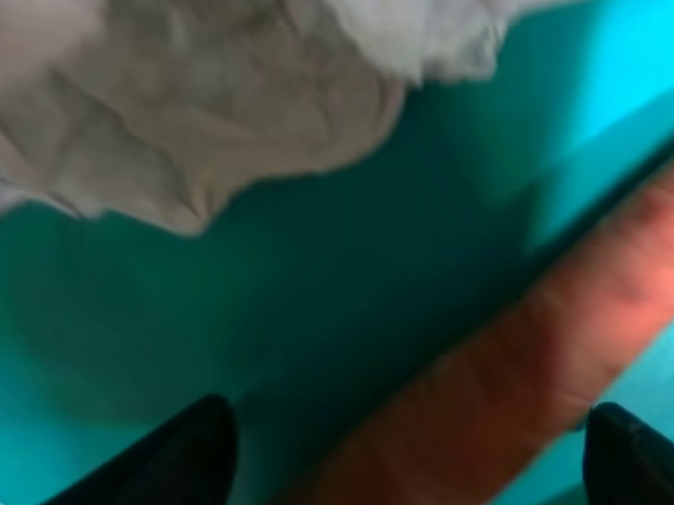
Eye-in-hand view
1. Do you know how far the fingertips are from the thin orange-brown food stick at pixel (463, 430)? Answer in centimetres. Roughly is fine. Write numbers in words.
one centimetre
